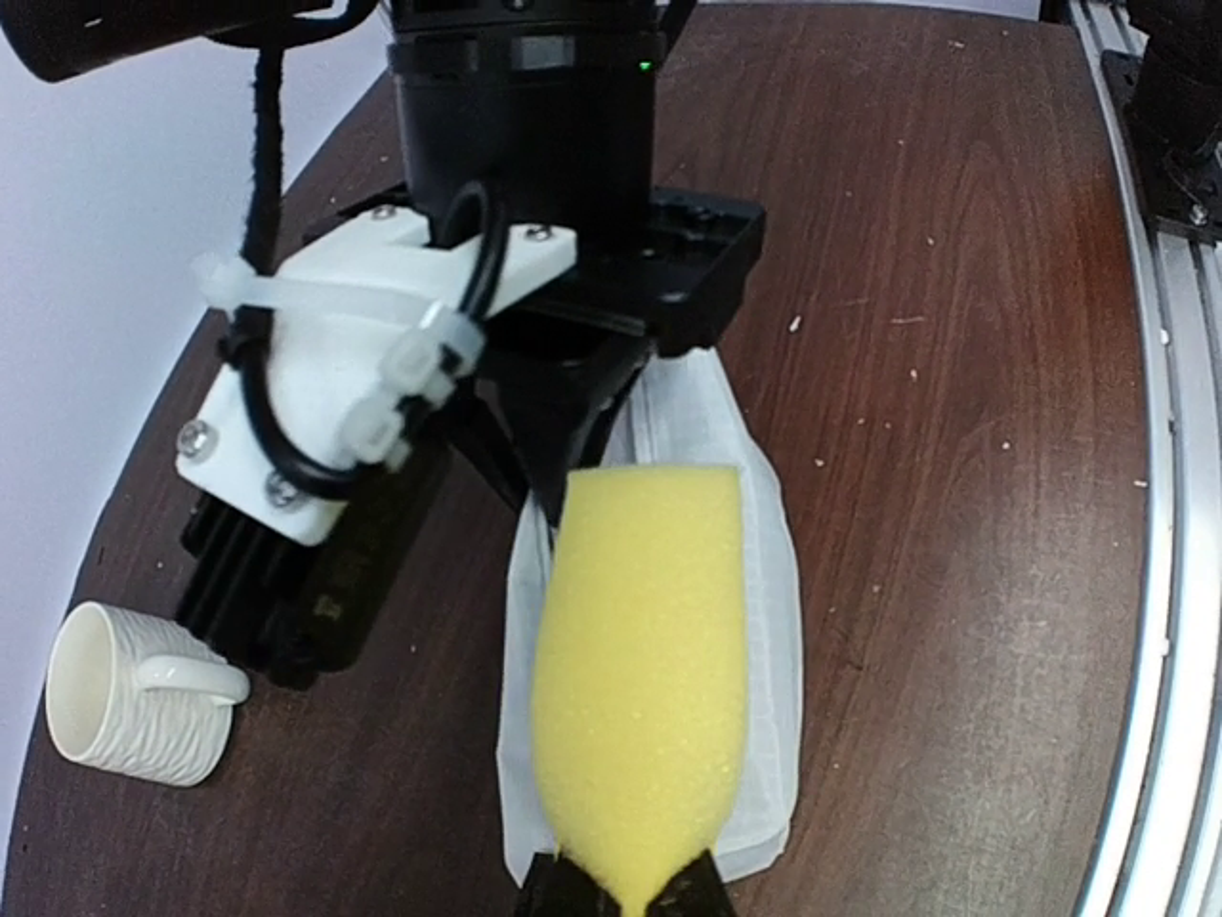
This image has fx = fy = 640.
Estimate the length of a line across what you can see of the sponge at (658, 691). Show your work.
Physical size ≈ 2.9 cm
Opposite edges: (533, 691), (745, 691)
Apparent size = 745 - 533 = 212 px
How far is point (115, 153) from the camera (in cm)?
39.3
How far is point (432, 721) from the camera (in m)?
0.28
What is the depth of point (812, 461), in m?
0.28
